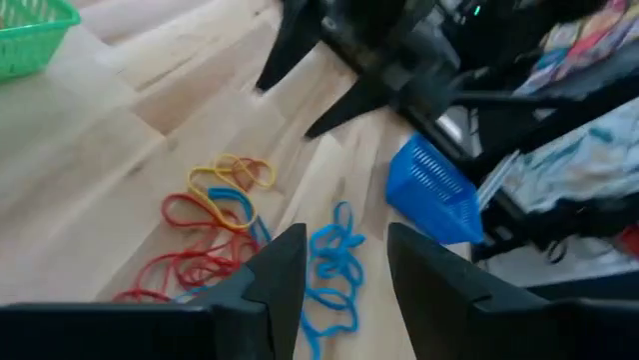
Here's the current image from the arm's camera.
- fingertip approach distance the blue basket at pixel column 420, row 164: 399mm.
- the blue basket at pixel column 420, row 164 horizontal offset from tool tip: Right: 147mm.
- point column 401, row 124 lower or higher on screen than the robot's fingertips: Higher.
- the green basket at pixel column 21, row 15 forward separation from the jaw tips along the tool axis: 165mm.
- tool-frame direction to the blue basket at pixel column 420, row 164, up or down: Down.
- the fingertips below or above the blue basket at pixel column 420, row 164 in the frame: Below.
